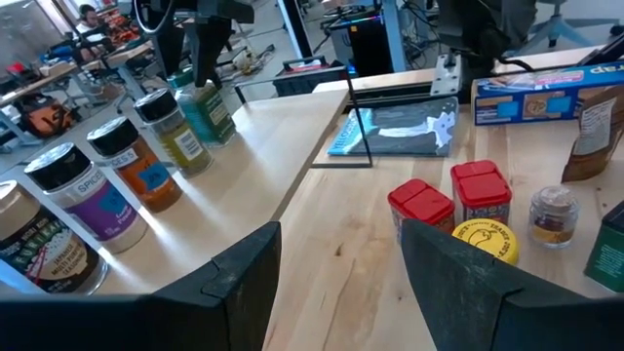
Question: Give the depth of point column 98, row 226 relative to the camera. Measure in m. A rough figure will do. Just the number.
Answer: 0.30

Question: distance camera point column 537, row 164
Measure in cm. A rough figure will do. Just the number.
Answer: 43

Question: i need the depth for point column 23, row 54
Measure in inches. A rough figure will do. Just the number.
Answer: 156

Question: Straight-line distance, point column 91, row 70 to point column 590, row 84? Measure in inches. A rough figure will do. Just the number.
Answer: 189

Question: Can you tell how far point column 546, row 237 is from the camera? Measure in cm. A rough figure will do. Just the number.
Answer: 33

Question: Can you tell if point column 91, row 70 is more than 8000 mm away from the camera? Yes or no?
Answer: No.

